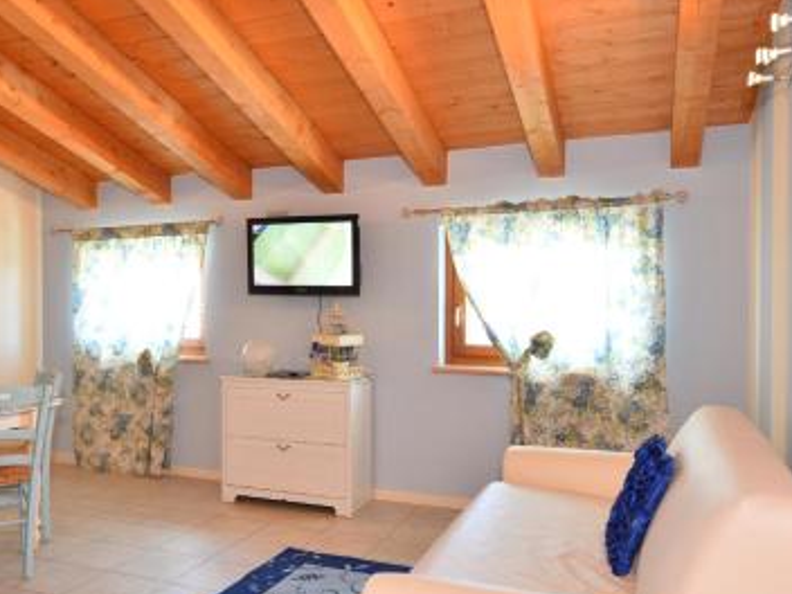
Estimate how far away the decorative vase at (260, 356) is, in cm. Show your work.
Edge pixels: (257, 339), (257, 376)
Actual span: about 23.1 cm
Span in the image = 376 - 339 = 37 px
Focal length: about 780 px
Depth = focal length * actual span / span in the image = 780 * 23.1 / 37 = 487.0 cm
